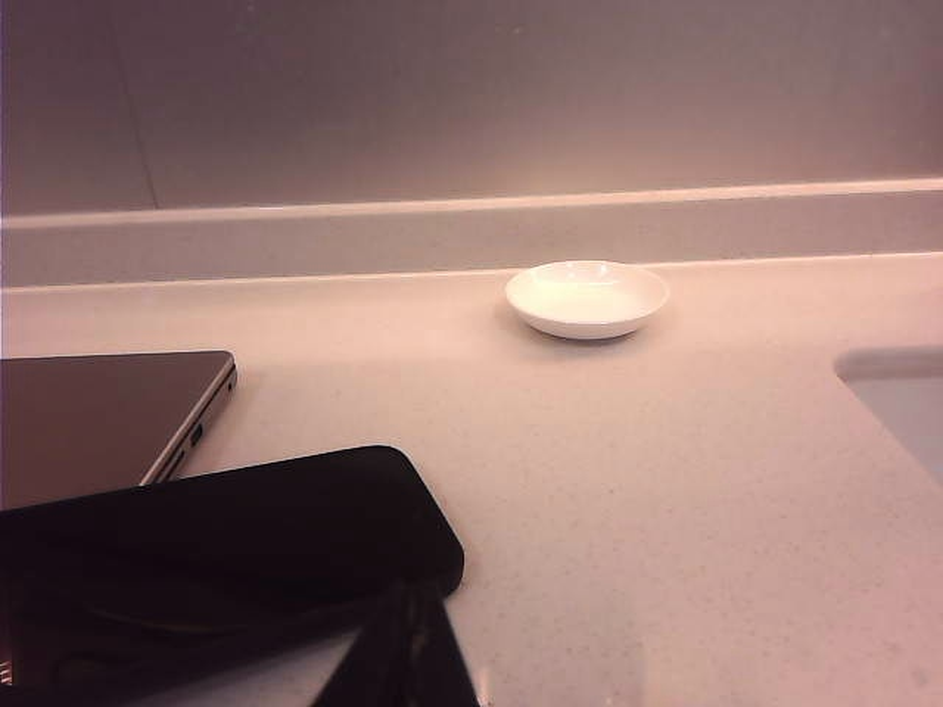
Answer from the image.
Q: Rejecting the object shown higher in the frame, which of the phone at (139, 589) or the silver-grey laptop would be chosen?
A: the phone
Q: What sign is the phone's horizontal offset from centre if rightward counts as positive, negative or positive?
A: negative
